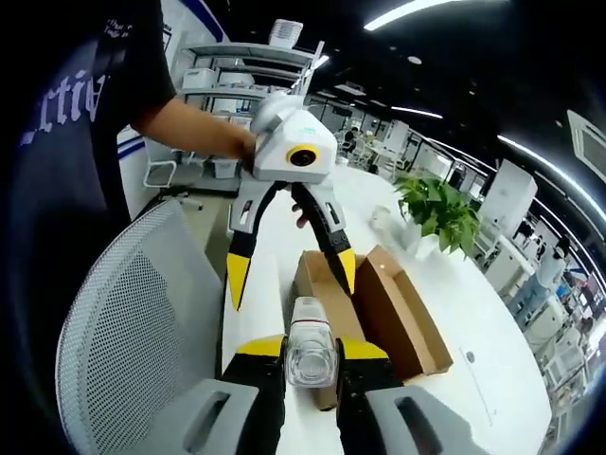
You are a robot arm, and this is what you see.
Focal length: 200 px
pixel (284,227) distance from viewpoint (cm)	62
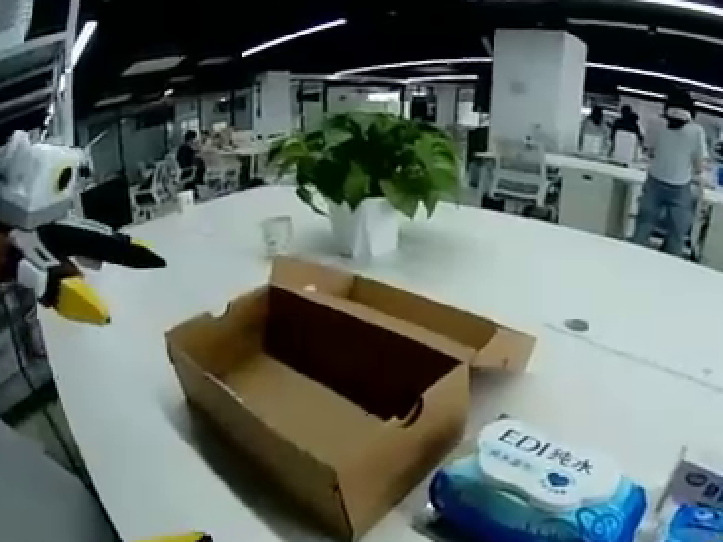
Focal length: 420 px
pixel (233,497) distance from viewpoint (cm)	31
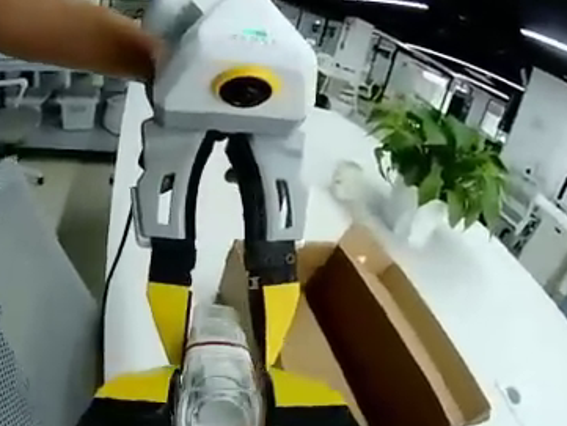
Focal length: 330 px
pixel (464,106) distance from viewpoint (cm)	511
